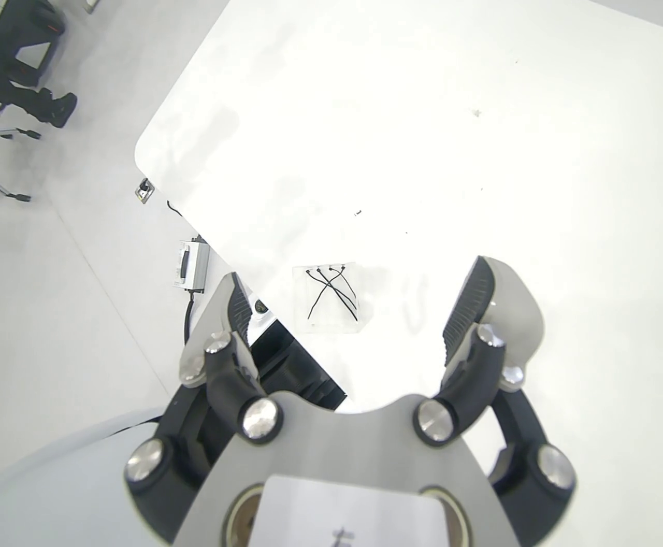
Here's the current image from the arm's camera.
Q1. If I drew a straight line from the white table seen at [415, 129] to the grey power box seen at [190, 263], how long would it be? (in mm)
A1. approx. 1277mm

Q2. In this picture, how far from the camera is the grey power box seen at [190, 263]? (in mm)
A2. approx. 1187mm

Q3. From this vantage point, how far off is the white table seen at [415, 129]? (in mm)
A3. approx. 335mm

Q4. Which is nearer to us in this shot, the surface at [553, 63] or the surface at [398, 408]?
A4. the surface at [398, 408]

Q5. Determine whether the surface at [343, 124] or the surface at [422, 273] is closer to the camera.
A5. the surface at [422, 273]

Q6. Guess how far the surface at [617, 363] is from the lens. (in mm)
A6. approx. 255mm

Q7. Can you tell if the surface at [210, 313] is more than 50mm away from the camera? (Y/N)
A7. Y

